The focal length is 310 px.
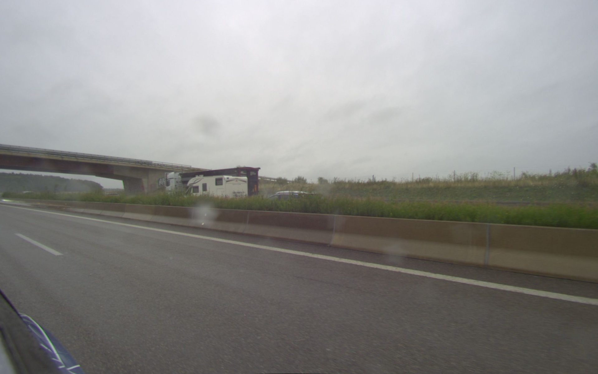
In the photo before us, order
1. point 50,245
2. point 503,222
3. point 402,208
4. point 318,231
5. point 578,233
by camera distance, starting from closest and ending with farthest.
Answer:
point 578,233
point 503,222
point 402,208
point 318,231
point 50,245

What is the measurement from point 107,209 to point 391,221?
1832 cm

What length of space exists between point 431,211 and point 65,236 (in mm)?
12677

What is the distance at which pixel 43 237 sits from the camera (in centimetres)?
1135

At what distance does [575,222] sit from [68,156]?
69.3 m

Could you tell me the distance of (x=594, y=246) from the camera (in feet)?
16.3

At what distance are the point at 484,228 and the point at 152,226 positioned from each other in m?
13.5

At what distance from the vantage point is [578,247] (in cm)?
507

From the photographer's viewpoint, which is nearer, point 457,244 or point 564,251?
point 564,251

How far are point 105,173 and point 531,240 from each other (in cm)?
7045

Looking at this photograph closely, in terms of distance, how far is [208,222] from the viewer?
39.1 feet

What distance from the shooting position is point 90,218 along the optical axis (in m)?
19.6

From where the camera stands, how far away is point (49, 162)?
5522 cm

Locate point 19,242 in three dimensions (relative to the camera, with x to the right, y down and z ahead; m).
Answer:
(-9.11, 1.80, 10.32)

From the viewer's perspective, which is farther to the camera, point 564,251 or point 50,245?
point 50,245

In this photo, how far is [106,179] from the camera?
68.0m

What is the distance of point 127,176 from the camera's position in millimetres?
64975

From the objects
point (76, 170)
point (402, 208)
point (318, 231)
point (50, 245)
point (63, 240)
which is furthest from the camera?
point (76, 170)

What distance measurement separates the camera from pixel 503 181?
2663 cm

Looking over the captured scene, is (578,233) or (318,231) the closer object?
(578,233)

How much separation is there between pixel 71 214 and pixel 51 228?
11.2 meters

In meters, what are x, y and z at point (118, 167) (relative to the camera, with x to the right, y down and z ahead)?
(-35.34, -3.64, 62.35)

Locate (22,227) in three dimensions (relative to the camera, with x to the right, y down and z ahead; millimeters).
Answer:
(-12947, 1932, 14823)
